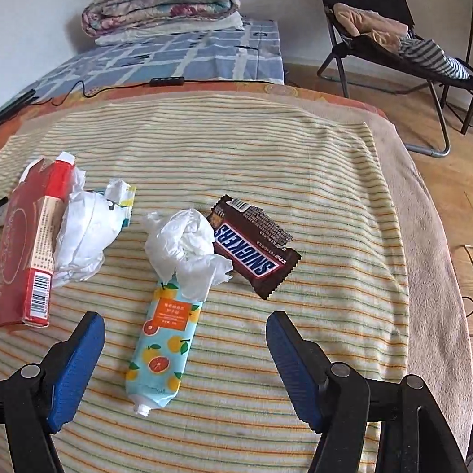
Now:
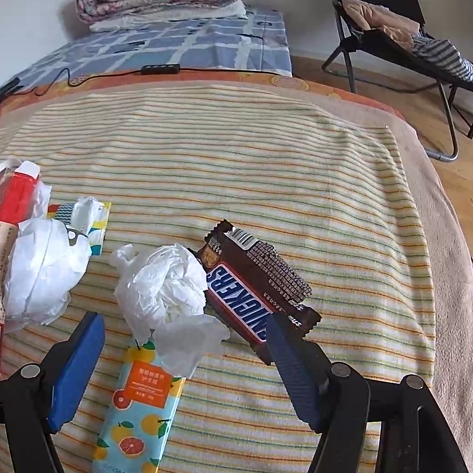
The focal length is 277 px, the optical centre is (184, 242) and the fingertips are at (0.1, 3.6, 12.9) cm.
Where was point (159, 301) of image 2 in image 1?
[180, 248]
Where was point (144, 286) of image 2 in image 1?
[169, 235]
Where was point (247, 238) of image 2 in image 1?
[243, 204]
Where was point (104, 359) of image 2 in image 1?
[134, 301]
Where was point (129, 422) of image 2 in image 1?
[157, 344]
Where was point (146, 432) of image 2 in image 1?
[170, 351]
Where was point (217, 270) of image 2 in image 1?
[222, 228]
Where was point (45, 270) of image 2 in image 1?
[92, 227]
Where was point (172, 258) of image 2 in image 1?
[188, 217]
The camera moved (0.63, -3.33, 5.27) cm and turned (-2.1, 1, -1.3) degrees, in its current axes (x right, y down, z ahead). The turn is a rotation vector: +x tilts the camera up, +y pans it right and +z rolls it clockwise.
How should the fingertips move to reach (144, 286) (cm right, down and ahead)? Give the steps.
Match in image 1: (169, 235)
Lens distortion: small
With the camera's turn undone = (169, 235) rotated by (2.1, -1, 1.3) degrees = (164, 224)
Disparity in y = 224 - 286 = -62 px
Pixels from centre = 224 - 242 = -18 px
Depth = (focal length * move down - pixels from centre * move ahead) / disparity = (277 * (-3.33) - (-18) * 5.27) / (-62) = (-922.41 - (-94.86)) / (-62) = -827.55 / (-62) = 13.3 cm
Right of the camera = (x - centre x) * depth / focal length = (144 - 184) * 13.3 / 277 = -1.9 cm
Down from the camera = (y - centre y) * depth / focal length = (286 - 242) * 13.3 / 277 = 2.1 cm
From the fingertips = (right, down, depth) - fingertips = (-1.9, 2.1, 13.3) - (0.1, 3.6, 12.9) = (-2.0, -1.5, 0.4) cm
Would the fingertips close on that exact spot? maybe
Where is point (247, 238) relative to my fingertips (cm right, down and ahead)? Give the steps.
Match in image 1: (243, 204)
Lens distortion: small
With the camera's turn undone = (243, 204) rotated by (2.1, -1, 1.3) degrees = (239, 195)
Disparity in y = 195 - 238 = -43 px
Pixels from centre = 195 - 242 = -47 px
Depth = (focal length * move down - pixels from centre * move ahead) / disparity = (277 * (-3.33) - (-47) * 5.27) / (-43) = (-922.41 - (-247.69)) / (-43) = -674.72 / (-43) = 15.7 cm
Right of the camera = (x - centre x) * depth / focal length = (247 - 184) * 15.7 / 277 = 3.6 cm
Down from the camera = (y - centre y) * depth / focal length = (238 - 242) * 15.7 / 277 = -0.2 cm
From the fingertips = (right, down, depth) - fingertips = (3.6, -0.2, 15.7) - (0.1, 3.6, 12.9) = (3.5, -3.8, 2.8) cm
Would the fingertips close on that exact spot? no
